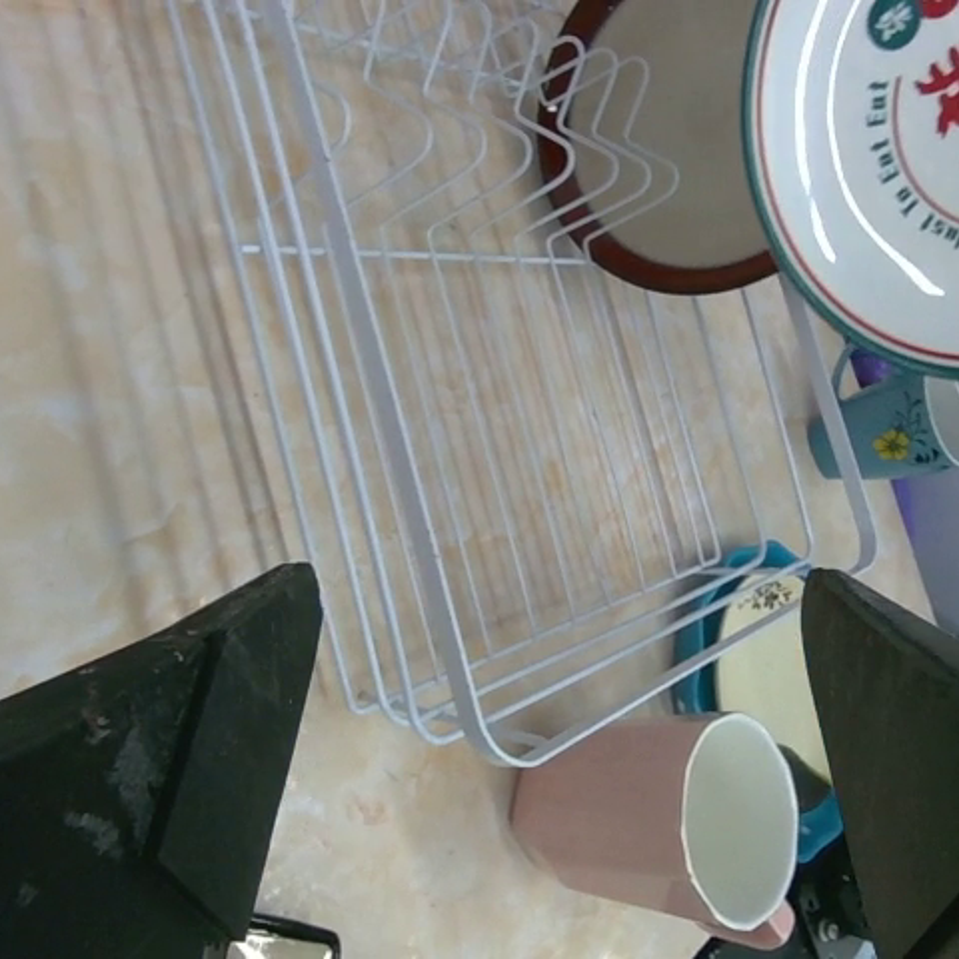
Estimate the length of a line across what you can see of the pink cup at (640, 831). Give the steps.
True span ≈ 12.4 cm
Opposite edges: (516, 831), (796, 831)
Apparent span = 796 − 516 = 280 px
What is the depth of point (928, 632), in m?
0.11
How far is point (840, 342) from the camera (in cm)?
78.3
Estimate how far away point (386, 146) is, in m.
0.45
